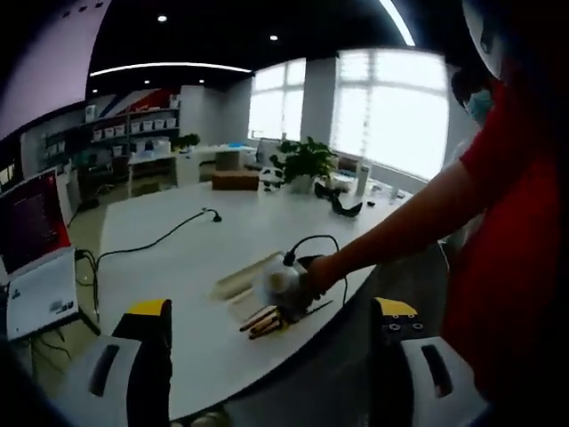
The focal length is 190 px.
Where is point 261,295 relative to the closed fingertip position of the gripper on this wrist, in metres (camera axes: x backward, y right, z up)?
(-0.145, -0.023, -0.072)

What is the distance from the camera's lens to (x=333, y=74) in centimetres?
233.8

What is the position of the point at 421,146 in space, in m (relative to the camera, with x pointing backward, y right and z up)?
(-1.799, 1.875, 0.905)

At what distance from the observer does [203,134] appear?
16.998 ft

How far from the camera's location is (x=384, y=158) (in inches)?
89.93

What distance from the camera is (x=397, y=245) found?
21.7 cm

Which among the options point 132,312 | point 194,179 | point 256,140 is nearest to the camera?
point 132,312

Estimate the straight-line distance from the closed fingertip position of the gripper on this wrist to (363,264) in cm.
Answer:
18.8

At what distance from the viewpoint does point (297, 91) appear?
10.364 feet

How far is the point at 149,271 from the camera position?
45.3 centimetres

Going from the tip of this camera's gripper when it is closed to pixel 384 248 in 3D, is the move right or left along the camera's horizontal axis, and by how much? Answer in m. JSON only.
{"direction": "right", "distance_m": 0.151}

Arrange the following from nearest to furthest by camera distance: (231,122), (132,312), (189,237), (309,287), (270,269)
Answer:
1. (132,312)
2. (270,269)
3. (309,287)
4. (189,237)
5. (231,122)

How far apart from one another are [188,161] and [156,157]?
562 millimetres

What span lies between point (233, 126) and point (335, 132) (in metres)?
3.525

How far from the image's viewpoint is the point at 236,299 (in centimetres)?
42.6

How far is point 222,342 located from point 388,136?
9.228 ft

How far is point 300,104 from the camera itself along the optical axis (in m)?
3.202

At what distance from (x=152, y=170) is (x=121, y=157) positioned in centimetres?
118.8

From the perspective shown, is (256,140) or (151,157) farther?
(256,140)

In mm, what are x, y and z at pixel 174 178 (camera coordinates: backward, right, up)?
(-2980, -1862, 672)

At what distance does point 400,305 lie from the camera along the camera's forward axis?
0.289 feet

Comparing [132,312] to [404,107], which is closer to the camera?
[132,312]

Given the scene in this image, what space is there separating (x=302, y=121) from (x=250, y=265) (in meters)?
3.282

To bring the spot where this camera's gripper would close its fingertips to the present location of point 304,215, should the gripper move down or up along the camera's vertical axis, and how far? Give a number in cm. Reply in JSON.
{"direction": "up", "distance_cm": 5.1}

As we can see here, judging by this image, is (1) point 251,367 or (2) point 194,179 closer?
(1) point 251,367

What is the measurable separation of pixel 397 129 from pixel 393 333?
277.4 centimetres

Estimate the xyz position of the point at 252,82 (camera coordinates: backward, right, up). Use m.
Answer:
(-4.018, -0.688, 3.508)
